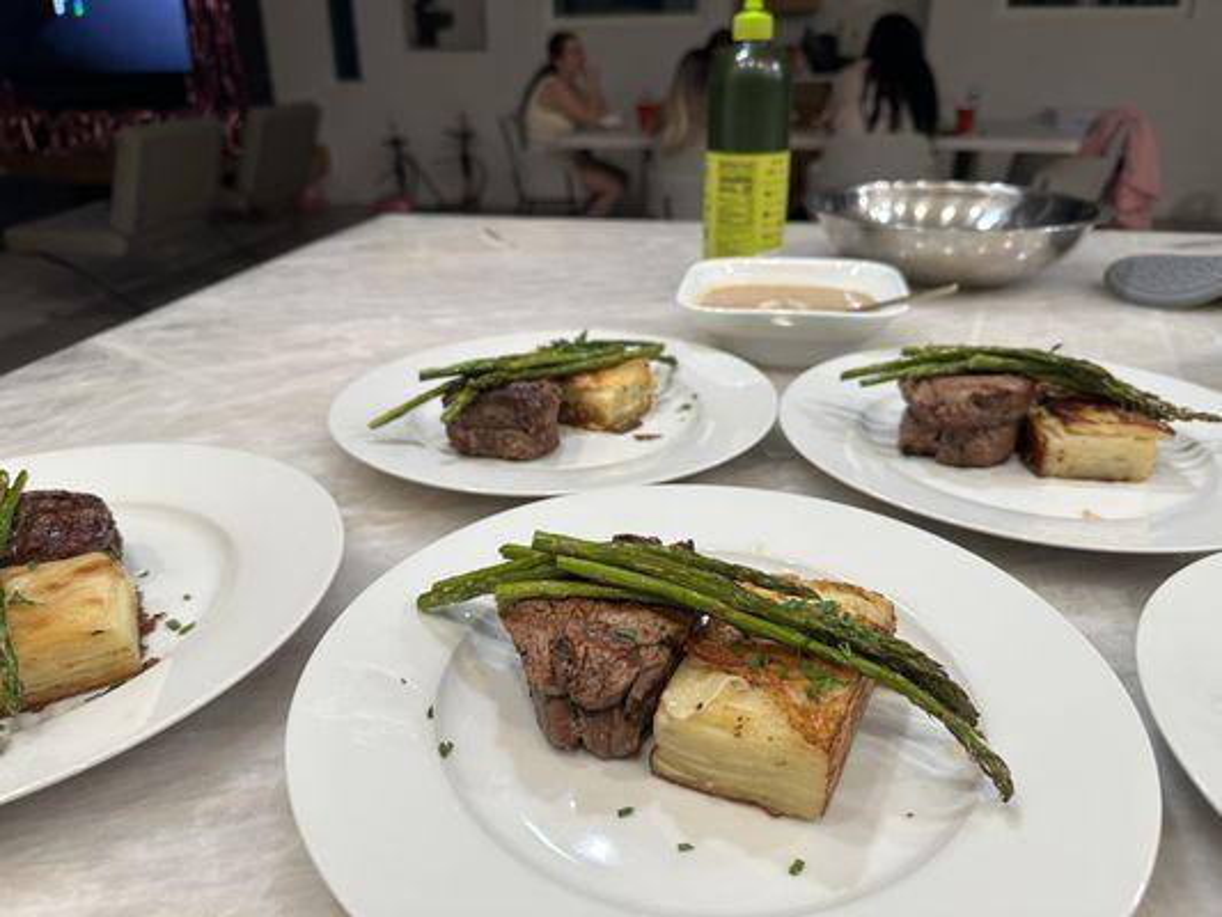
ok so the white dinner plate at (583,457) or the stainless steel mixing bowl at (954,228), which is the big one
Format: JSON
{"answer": "white dinner plate"}
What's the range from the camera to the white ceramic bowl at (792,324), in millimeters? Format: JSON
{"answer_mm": 744}
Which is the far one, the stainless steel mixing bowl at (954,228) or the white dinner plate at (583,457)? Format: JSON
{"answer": "stainless steel mixing bowl"}
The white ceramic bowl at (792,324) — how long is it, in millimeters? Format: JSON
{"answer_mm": 148}
